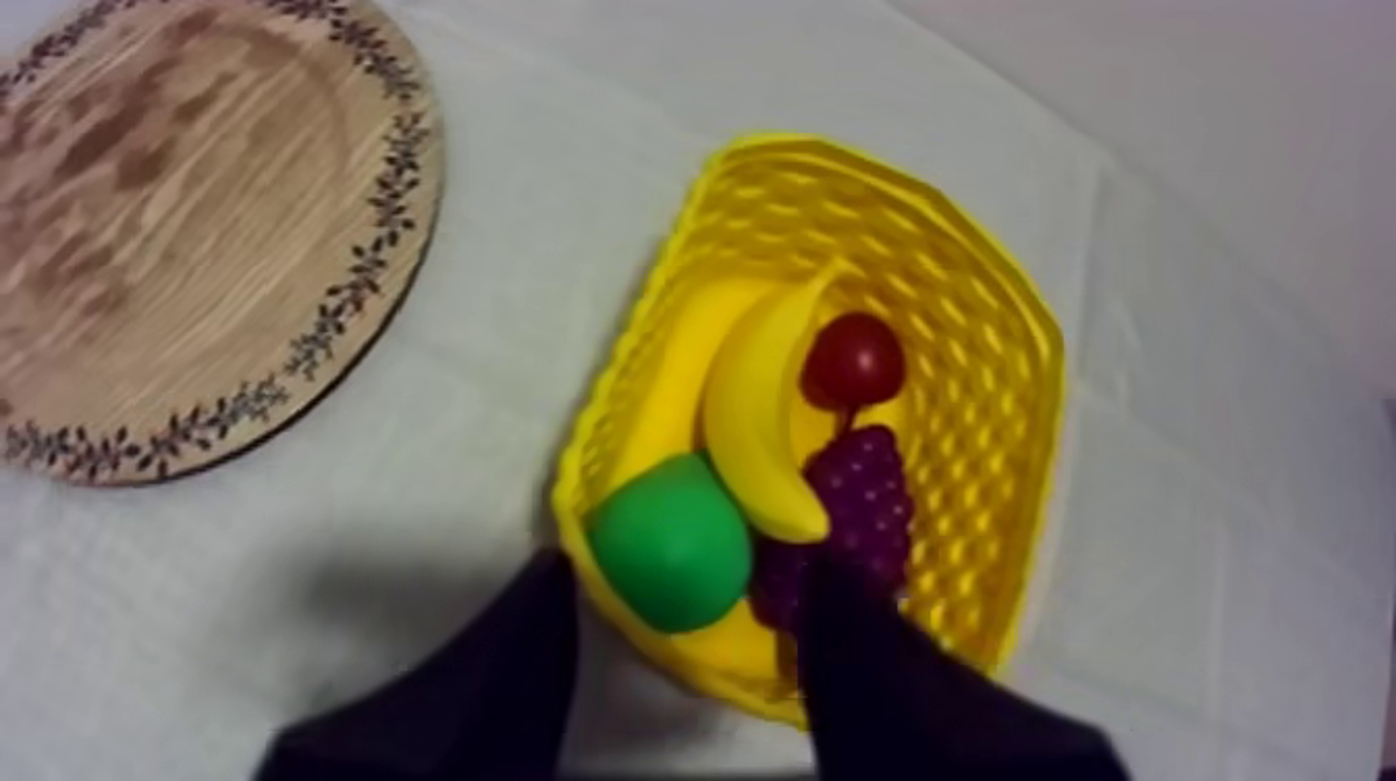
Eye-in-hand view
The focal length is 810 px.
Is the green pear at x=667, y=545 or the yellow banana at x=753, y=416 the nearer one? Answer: The green pear.
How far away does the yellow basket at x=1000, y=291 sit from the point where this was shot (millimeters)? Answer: Roughly 341 millimeters.
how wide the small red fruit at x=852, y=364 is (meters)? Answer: Roughly 0.051 meters.
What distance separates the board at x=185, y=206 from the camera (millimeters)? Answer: Roughly 318 millimeters.
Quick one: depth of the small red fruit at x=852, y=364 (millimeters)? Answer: Roughly 363 millimeters.
